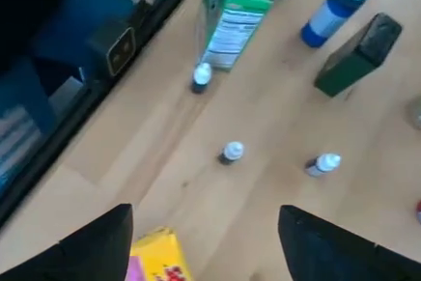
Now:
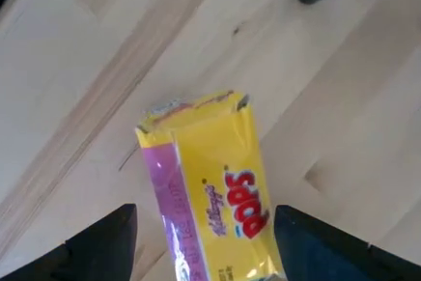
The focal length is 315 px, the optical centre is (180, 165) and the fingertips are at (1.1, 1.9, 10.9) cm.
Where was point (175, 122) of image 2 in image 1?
[140, 244]
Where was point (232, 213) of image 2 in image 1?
out of view
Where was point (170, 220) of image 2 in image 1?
out of view
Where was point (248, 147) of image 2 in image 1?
[176, 253]
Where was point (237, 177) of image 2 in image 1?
[171, 269]
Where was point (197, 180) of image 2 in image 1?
[150, 273]
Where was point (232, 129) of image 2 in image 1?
[166, 244]
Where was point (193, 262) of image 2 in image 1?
out of view
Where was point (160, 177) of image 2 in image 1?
[132, 274]
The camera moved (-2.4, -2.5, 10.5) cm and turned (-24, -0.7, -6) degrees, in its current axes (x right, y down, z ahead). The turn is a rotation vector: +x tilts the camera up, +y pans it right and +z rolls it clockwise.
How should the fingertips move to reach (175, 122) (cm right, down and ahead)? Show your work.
Same point in image 1: (140, 244)
Lens distortion: small
Without the rotation = (140, 244) rotated by (24, 0.7, 6) degrees = (143, 106)
Parallax in x = 143 − 175 = -32 px
Pixels from centre = 143 − 180 = -37 px
Depth = (focal length × move right − pixels from centre × move ahead) ÷ parallax = (315 × (-2.4) − (-37) × 10.5) ÷ (-32) = (-756 − (-388.5)) ÷ (-32) = -367.5 ÷ (-32) = 11.5 cm
Right of the camera = (x − centre x) × depth ÷ focal length = (175 − 180) × 11.5 ÷ 315 = -0.2 cm
Down from the camera = (y − centre y) × depth ÷ focal length = (122 − 165) × 11.5 ÷ 315 = -1.6 cm
From the fingertips = (right, down, depth) − fingertips = (-0.2, -1.6, 11.5) − (1.1, 1.9, 10.9) = (-1.3, -3.5, 0.6) cm
Is that point where the fingertips would close? no
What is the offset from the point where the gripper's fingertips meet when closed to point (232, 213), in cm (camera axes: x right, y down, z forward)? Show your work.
Same point in image 1: out of view, so can't triangulate
Estimated depth ≈ 10.8 cm
Right of the camera = (x − centre x) × depth ÷ focal length = (232 − 180) × 10.8 ÷ 315 = 1.8 cm
Down from the camera = (y − centre y) × depth ÷ focal length = (213 − 165) × 10.8 ÷ 315 = 1.6 cm
From the fingertips = (right, down, depth) − fingertips = (1.8, 1.6, 10.8) − (1.1, 1.9, 10.9) = (0.7, -0.3, -0.1) cm
Is that point where the fingertips would close? yes
